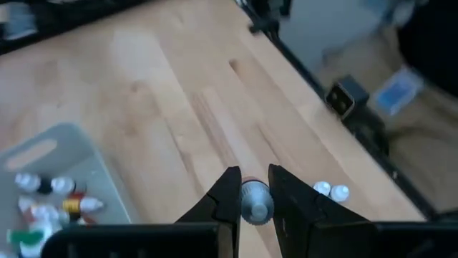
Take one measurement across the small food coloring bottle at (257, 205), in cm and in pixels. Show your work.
Actual span ≈ 1.8 cm
Edges: (257, 179), (257, 225)
Span in pixels = 225 − 179 = 46 px
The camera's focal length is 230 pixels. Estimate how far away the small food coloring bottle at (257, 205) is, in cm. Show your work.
Distance = focal length × actual span ÷ span in pixels = 230 × 1.8 ÷ 46 = 9.0 cm
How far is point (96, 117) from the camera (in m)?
0.38
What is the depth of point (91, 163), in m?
0.34
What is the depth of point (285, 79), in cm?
38.4
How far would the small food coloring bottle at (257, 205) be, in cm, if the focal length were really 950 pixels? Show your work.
Distance = focal length × actual span ÷ span in pixels = 950 × 1.8 ÷ 46 = 37.2 cm
